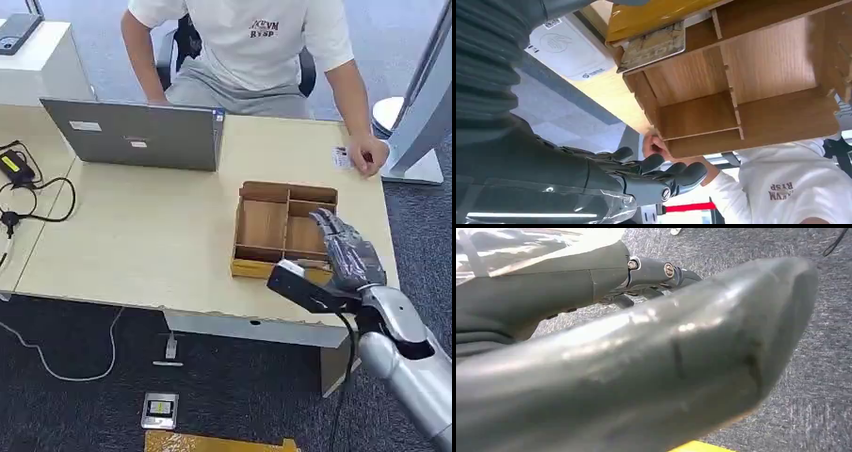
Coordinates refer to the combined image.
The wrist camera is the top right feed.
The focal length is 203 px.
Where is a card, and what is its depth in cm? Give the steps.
Position in the image: (655, 45)
Opposite edges: (621, 59), (685, 35)
Apparent span = sqrt((685 - 621)^2 + (59 - 35)^2) = 68 px
True span: about 5.5 cm
Distance = focal length * true span / apparent span = 203 * 5.5 / 68 = 16.4 cm
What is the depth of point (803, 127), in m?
0.232
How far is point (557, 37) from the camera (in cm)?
23.1
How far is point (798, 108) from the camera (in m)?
0.243
